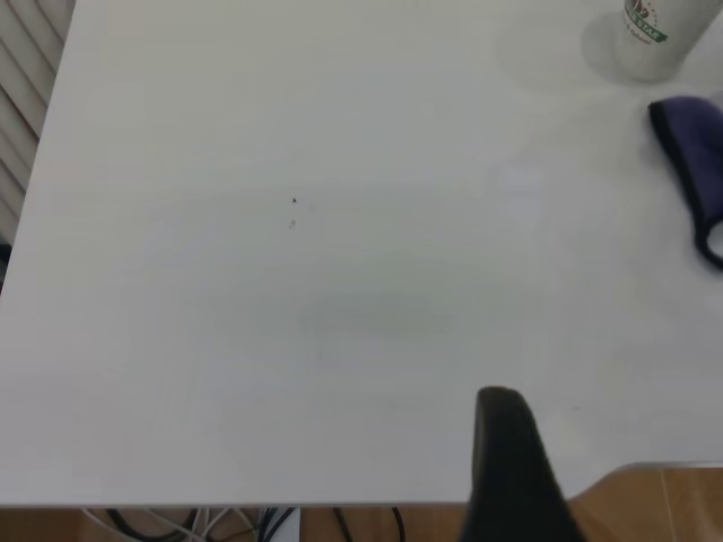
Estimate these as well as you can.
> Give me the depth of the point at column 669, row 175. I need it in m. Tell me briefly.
0.564 m from the camera.
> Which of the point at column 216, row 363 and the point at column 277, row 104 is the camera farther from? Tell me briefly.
The farther one is the point at column 277, row 104.
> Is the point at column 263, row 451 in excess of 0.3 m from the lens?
yes
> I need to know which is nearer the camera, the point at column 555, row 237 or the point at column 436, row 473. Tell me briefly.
Looks like the point at column 436, row 473.
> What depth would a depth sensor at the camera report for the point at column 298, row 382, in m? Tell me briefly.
Maybe 0.506 m.
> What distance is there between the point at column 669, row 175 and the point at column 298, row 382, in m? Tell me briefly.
Roughly 0.340 m.
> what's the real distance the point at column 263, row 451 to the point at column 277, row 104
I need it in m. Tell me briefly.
Estimated: 0.305 m.
